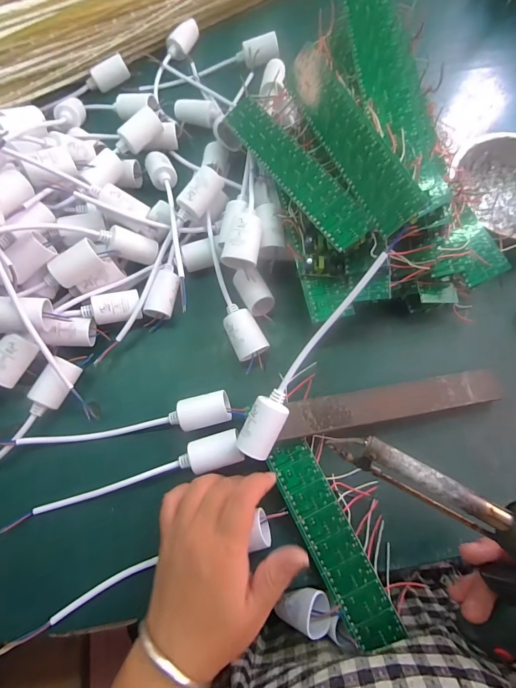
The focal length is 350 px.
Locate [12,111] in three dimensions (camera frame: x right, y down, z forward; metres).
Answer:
(-0.254, -0.241, 0.362)

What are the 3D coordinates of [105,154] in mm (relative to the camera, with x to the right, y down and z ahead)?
(-155, -192, 354)

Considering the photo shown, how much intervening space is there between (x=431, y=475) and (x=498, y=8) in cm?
64.2

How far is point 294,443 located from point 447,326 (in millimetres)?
194

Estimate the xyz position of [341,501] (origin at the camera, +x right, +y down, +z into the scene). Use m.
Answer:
(0.071, 0.133, 0.294)

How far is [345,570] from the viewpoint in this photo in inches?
10.76

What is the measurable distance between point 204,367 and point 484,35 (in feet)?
1.918

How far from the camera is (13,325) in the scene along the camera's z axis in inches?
11.33

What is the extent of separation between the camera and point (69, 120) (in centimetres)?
39.5

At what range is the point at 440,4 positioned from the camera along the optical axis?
0.489 m

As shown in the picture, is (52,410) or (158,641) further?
(52,410)

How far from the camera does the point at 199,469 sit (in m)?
0.289

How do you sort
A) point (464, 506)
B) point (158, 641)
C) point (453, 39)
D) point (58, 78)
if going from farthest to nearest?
point (453, 39), point (58, 78), point (158, 641), point (464, 506)

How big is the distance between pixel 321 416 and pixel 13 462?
304 mm

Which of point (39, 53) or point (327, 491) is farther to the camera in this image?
point (39, 53)

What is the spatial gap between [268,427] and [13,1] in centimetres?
63.7

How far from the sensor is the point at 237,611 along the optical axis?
218 mm

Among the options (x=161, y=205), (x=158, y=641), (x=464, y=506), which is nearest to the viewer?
(x=464, y=506)

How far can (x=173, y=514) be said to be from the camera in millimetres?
263

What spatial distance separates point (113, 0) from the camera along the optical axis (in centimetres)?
44.6

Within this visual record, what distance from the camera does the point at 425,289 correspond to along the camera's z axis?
1.074 feet

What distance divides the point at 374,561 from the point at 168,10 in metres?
0.656

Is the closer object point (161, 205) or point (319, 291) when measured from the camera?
point (319, 291)
